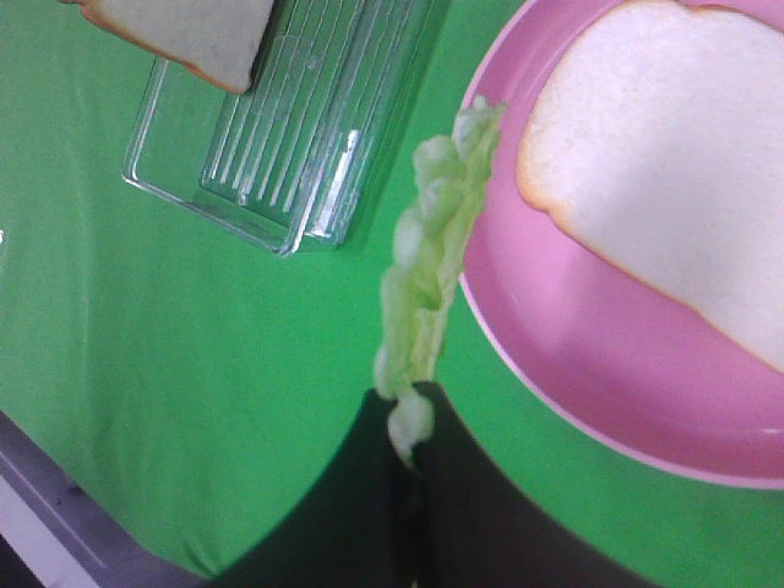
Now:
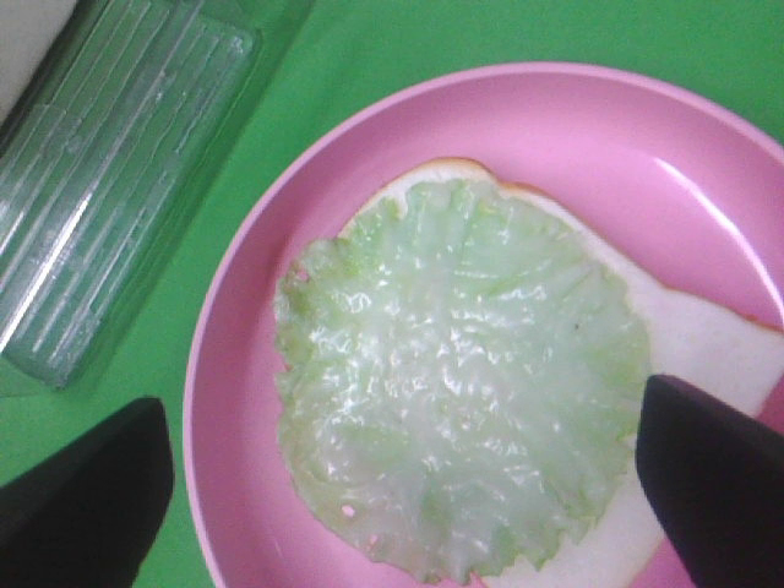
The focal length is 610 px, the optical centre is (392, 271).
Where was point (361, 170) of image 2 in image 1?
[559, 25]
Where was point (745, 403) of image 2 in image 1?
out of view
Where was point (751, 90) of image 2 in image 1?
out of view
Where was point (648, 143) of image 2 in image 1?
out of view
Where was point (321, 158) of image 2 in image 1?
[525, 20]
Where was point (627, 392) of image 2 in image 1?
out of view
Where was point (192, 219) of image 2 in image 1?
[416, 101]
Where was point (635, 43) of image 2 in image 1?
out of view
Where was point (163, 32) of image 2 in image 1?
out of view
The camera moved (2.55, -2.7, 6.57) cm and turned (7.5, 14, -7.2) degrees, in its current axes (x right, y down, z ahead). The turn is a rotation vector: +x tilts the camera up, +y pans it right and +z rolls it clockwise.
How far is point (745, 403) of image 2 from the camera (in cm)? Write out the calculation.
Same point in image 1: out of view, so can't triangulate
Depth by eye ~ 16.9 cm
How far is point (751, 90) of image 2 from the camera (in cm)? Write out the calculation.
Same point in image 1: out of view, so can't triangulate
Depth by eye ~ 21.1 cm
